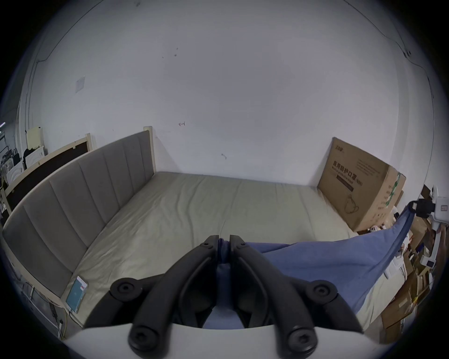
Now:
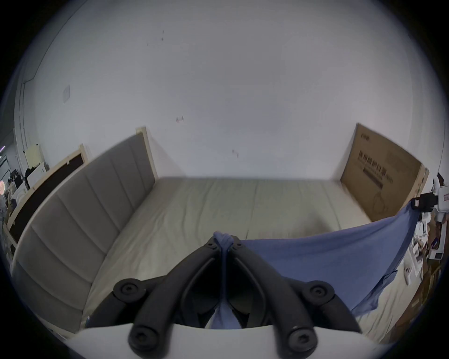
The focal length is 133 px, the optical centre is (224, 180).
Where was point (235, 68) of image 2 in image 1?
[231, 87]
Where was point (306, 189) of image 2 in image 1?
[283, 190]
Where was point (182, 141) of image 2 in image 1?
[182, 142]
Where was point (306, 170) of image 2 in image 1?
[284, 175]
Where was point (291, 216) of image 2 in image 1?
[266, 207]
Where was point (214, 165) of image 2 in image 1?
[205, 165]
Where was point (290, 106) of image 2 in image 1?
[271, 121]
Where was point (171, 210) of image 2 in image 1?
[167, 195]
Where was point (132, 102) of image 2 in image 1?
[143, 103]
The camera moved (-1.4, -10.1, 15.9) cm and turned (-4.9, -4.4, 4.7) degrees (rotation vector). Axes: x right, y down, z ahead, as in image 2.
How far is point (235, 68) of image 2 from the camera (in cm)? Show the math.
Same point in image 1: (231, 87)
Lens distortion: too large to triangulate
Depth by eye ≈ 53.8 cm
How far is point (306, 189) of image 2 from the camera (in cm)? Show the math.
Same point in image 1: (283, 190)
Lens distortion: too large to triangulate
Depth by eye ≈ 75.1 cm
